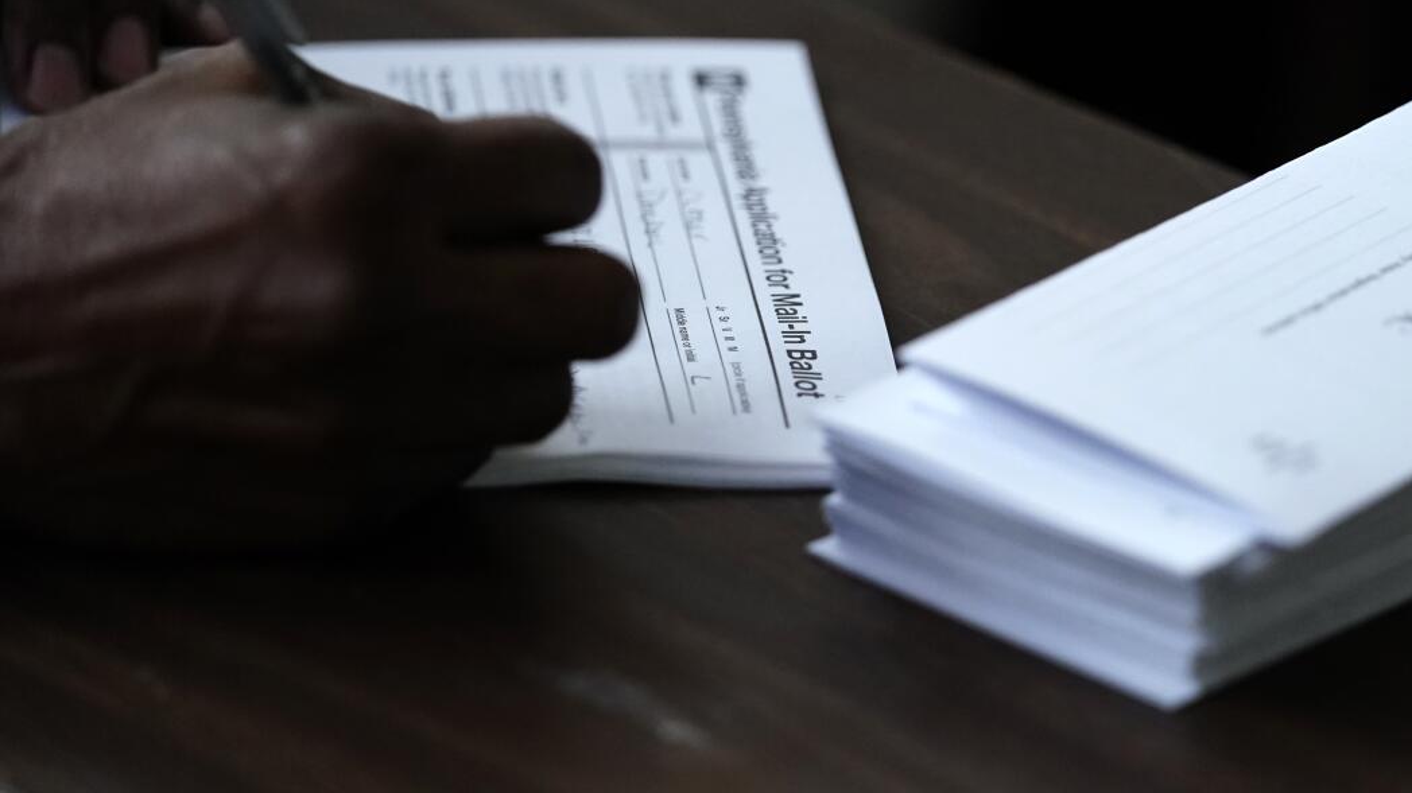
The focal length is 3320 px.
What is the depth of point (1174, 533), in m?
0.997
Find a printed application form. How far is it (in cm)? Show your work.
Location: (685, 240)
Endpoints: (553, 41), (825, 482)
Size in the image = √((825 − 553)² + (482 − 41)²) = 518 px
Real size ≈ 20.2 cm
Distance = focal length × real size / size in the image = 3320 × 20.2 / 518 = 129.5 cm
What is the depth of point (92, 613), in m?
1.061
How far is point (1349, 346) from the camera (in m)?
1.069
